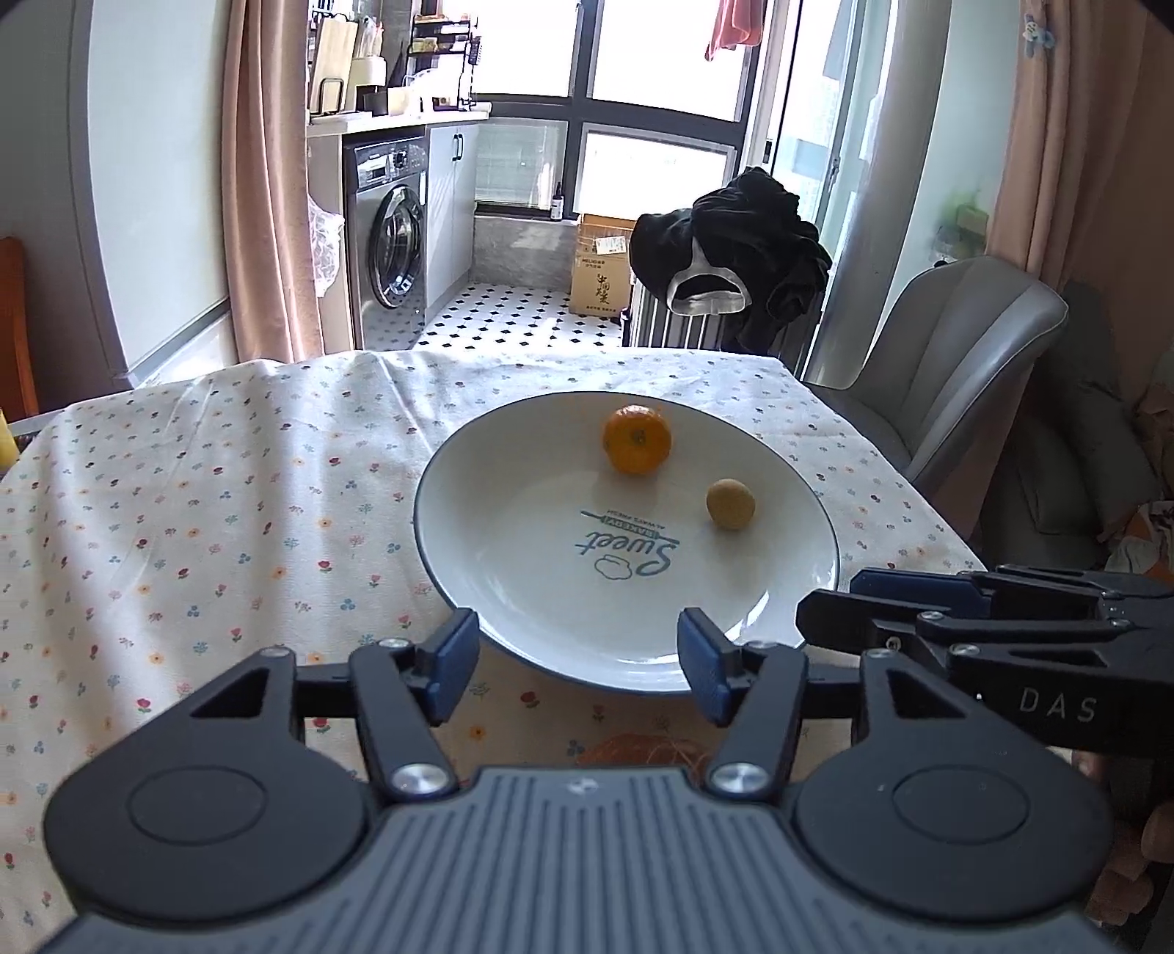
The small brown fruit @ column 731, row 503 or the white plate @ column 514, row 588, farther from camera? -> small brown fruit
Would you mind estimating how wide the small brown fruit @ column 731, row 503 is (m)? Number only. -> 0.028
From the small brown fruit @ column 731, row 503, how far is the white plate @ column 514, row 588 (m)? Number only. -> 0.126
